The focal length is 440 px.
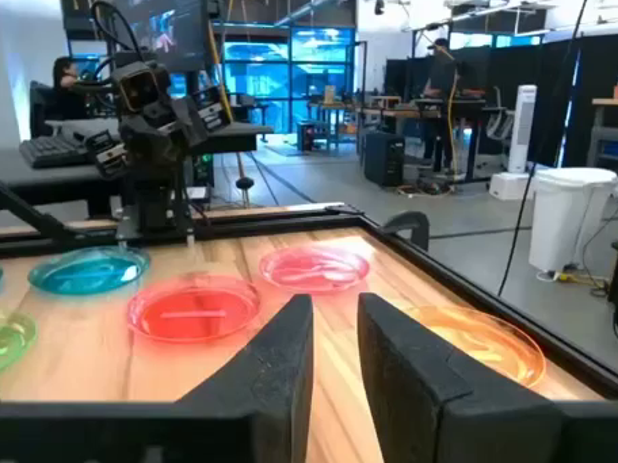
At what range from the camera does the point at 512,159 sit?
177.94 inches

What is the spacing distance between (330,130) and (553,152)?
8.236 feet

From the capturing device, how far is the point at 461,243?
340.9 centimetres

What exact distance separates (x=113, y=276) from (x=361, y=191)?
169.04 inches

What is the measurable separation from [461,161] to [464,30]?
5.152 feet

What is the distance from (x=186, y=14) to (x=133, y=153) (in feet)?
2.31

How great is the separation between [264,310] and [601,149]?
4.30 metres

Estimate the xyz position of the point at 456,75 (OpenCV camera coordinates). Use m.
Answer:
(1.496, -1.594, 4.536)

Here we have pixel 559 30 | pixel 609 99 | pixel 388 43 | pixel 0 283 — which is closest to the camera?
pixel 0 283

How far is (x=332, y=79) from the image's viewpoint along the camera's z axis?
555.4 centimetres

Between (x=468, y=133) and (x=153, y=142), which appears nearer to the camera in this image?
(x=153, y=142)

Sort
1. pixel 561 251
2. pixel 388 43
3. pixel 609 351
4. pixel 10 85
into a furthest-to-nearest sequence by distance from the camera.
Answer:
pixel 388 43, pixel 10 85, pixel 561 251, pixel 609 351

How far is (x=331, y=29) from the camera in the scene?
5.39 meters

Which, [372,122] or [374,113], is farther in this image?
[372,122]

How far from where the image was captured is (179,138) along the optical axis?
0.57 m

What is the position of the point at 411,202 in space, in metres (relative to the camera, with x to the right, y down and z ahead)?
(1.015, -0.289, 4.429)

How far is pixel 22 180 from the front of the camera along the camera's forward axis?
90.4 centimetres

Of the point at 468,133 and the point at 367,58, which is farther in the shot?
the point at 367,58

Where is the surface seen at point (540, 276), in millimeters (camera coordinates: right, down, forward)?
(1497, 295, 2885)

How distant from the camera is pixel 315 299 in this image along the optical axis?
54.8cm

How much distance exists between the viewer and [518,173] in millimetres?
4535

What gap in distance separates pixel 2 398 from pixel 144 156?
30.3 centimetres

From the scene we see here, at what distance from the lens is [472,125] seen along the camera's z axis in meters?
4.68
